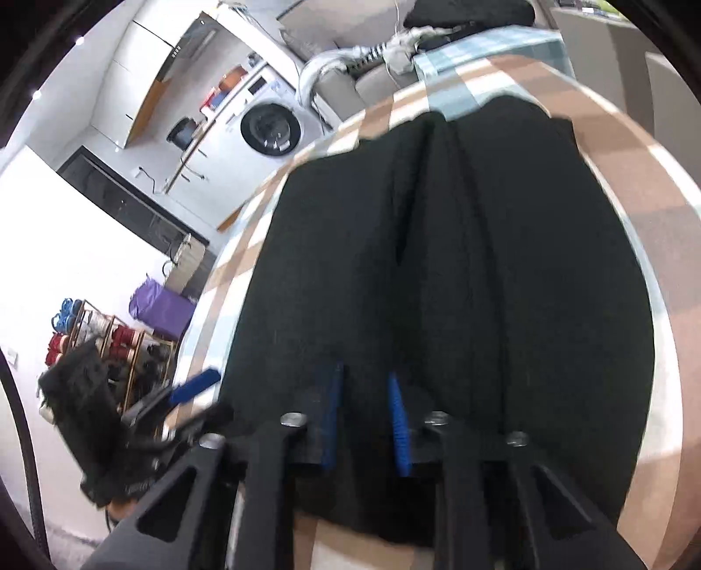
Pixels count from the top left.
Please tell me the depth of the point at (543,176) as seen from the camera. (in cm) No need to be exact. 13 cm
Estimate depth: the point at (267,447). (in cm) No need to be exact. 6 cm
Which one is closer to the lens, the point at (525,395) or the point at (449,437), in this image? The point at (449,437)
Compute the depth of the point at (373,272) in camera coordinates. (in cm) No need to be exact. 16 cm
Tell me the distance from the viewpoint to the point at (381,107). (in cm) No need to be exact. 41 cm
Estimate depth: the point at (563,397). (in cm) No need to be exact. 9 cm
